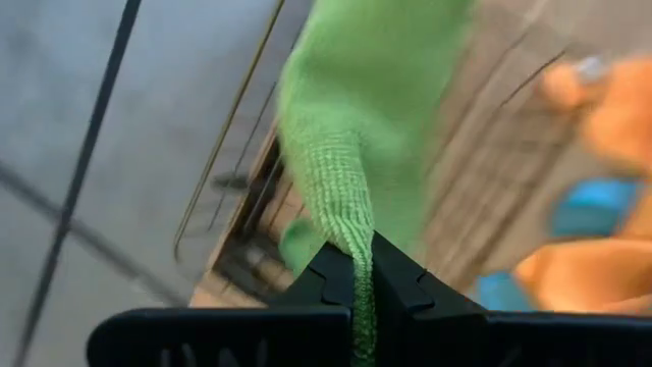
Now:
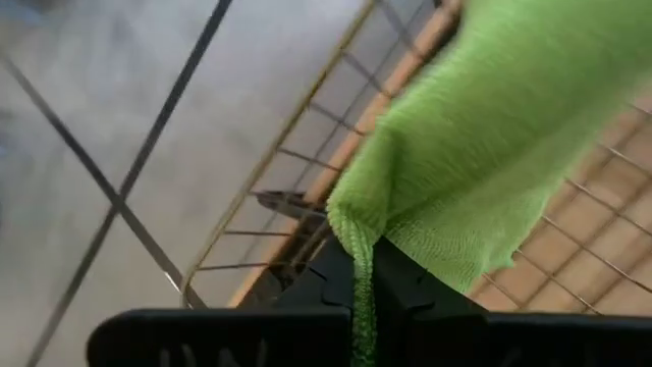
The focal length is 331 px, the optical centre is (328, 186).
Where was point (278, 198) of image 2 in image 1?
[227, 181]
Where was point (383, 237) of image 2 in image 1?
on the gripper
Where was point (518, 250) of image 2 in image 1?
[390, 185]
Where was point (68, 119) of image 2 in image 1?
out of view
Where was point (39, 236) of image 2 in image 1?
out of view
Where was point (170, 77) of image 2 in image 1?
[93, 84]
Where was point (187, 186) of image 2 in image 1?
[137, 189]
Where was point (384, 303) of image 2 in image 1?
on the gripper
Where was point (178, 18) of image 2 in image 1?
[87, 20]
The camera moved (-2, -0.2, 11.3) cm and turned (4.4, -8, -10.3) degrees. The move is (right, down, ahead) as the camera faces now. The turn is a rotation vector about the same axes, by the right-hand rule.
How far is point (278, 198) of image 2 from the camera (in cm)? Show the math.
Match in image 1: (227, 181)
Lens distortion: small
Corrected for the turn = (227, 181) rotated by (-4.4, 8, 10.3) degrees = (276, 193)
Shift in y = 193 − 198 = -5 px, too small to triangulate
Depth by eye ≈ 28.1 cm
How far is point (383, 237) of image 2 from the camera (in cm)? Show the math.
Match in image 1: it moves with the camera, so can't triangulate
Depth by eye ≈ 9.5 cm
